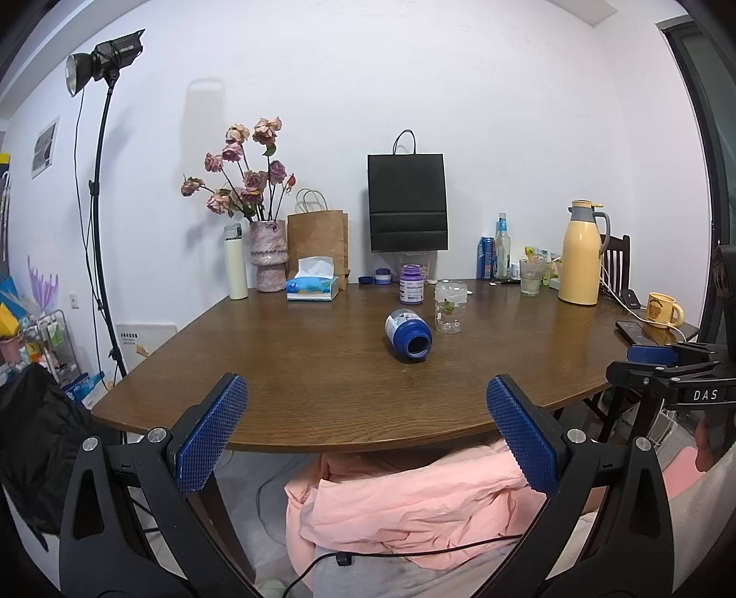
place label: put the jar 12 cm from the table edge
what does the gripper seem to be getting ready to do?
pick something up off the table
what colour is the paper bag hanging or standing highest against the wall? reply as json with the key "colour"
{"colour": "black"}
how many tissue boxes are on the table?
just one
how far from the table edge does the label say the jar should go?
the label says it should go 12 cm from the table edge.
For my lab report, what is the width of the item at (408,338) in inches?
2.6
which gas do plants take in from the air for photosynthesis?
carbon dioxide
